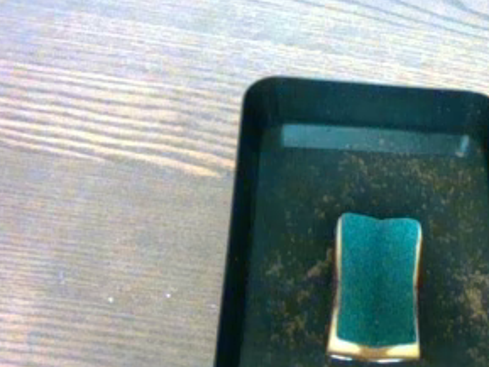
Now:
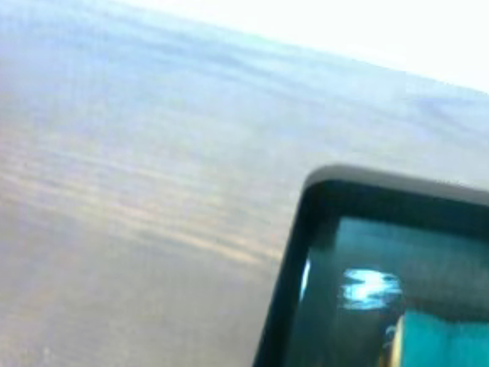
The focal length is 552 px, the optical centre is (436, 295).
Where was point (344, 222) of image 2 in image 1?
[285, 129]
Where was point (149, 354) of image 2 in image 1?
[142, 268]
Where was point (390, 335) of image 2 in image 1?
[334, 232]
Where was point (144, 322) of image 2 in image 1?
[131, 241]
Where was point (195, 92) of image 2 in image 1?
out of view
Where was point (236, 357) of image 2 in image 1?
[211, 263]
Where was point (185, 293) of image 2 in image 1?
[159, 211]
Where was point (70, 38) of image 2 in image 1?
out of view
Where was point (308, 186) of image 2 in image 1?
[247, 100]
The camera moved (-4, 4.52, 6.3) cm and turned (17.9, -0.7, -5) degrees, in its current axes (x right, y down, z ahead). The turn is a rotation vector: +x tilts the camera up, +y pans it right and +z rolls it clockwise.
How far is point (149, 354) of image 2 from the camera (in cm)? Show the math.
Match in image 1: (142, 268)
Lens distortion: small
Without the rotation = (142, 268) rotated by (-17.9, 0.7, 5) degrees = (139, 417)
Parallax in y = 417 - 354 = 63 px
Pixels from centre = 417 - 295 = 122 px
Depth = (focal length * move down - pixels from centre * move ahead) / parallax = (552 * 4.52 - 122 * 6.3) / 63 = (2495.04 - 768.6) / 63 = 1726.44 / 63 = 27.4 cm
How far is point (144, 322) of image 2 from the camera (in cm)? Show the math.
Match in image 1: (131, 241)
Lens distortion: small
Without the rotation = (131, 241) rotated by (-17.9, 0.7, 5) degrees = (135, 388)
Parallax in y = 388 - 322 = 66 px
Pixels from centre = 388 - 295 = 93 px
Depth = (focal length * move down - pixels from centre * move ahead) / parallax = (552 * 4.52 - 93 * 6.3) / 66 = (2495.04 - 585.9) / 66 = 1909.14 / 66 = 28.9 cm
